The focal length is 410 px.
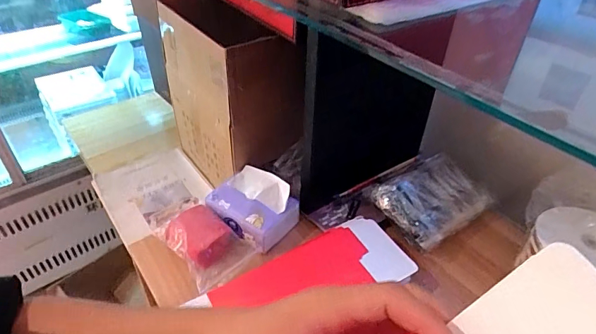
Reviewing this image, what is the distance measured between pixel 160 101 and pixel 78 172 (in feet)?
1.169

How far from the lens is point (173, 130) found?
40.50 inches

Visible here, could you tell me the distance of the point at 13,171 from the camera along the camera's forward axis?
113.4cm

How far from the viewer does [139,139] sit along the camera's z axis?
1.006 meters

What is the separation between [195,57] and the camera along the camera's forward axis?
2.292 feet

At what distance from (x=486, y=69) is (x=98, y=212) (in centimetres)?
128.2

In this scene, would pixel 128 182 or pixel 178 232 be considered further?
pixel 128 182

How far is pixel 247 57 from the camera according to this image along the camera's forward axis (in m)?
0.625

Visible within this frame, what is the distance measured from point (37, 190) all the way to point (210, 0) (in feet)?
2.884

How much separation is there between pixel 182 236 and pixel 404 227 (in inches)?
14.38

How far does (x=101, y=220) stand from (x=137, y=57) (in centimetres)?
57.3

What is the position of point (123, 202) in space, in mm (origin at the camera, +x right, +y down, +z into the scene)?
(-355, 72, 825)

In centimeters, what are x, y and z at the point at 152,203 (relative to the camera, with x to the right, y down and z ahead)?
(-29.4, 7.4, 82.5)

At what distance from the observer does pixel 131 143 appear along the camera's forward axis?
38.85 inches

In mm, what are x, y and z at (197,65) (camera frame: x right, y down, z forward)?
(-176, -178, 712)

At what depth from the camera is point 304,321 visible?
0.682 ft

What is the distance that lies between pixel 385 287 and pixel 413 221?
49.8 cm

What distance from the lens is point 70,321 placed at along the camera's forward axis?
0.280 meters

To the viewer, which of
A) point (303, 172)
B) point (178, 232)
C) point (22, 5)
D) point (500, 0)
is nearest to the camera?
point (500, 0)

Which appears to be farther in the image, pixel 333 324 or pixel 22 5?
pixel 22 5

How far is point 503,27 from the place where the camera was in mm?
517

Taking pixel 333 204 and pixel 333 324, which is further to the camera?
pixel 333 204

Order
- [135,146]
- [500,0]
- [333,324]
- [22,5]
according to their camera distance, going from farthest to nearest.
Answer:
1. [22,5]
2. [135,146]
3. [500,0]
4. [333,324]
